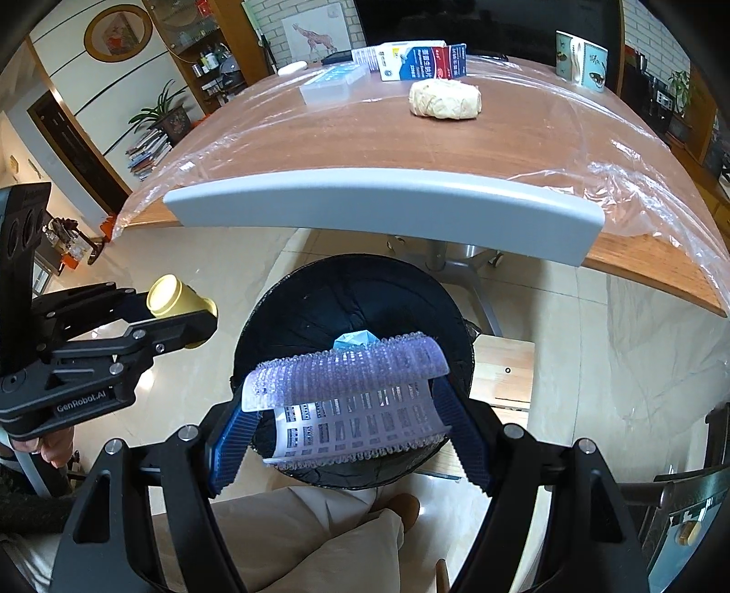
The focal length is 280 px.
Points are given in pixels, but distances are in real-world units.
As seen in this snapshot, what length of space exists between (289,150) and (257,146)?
0.162 feet

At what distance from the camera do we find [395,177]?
4.66 inches

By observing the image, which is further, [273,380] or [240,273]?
[240,273]

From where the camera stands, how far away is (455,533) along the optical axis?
610 millimetres

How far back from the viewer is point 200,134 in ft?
1.039

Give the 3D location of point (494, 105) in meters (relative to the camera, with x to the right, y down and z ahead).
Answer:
(0.127, -0.179, 0.176)

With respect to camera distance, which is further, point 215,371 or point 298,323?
point 215,371

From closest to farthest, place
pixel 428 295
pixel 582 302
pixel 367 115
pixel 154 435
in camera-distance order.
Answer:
pixel 367 115 < pixel 428 295 < pixel 582 302 < pixel 154 435

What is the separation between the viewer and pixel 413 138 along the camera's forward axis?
0.545 feet

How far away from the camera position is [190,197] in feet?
0.568

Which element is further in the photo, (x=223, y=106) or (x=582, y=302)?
(x=582, y=302)

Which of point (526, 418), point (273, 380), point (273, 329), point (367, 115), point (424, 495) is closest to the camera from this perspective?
point (273, 380)

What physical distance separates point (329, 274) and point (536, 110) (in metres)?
0.282

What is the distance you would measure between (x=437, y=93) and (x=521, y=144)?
2.76 inches

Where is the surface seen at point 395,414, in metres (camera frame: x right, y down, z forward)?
(0.016, 0.038, 0.094)

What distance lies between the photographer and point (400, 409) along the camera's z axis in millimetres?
96

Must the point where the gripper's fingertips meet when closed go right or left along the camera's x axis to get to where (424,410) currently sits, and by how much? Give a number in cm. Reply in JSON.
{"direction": "right", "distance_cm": 2.5}

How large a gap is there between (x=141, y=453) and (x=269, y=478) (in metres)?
0.983

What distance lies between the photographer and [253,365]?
29.4cm

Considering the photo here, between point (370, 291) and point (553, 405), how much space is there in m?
0.817

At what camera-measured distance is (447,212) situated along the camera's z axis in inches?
4.76

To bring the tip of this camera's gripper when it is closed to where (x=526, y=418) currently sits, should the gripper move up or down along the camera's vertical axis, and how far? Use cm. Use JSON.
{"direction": "down", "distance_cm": 14.7}

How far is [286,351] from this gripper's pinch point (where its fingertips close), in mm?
235

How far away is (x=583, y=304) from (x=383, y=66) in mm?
1083

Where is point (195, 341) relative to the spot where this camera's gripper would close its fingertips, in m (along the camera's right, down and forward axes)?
(-0.087, -0.018, 0.008)

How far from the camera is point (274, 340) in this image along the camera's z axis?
32.7 centimetres

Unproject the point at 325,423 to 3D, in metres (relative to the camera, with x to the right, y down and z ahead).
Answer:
(-0.010, 0.042, 0.095)
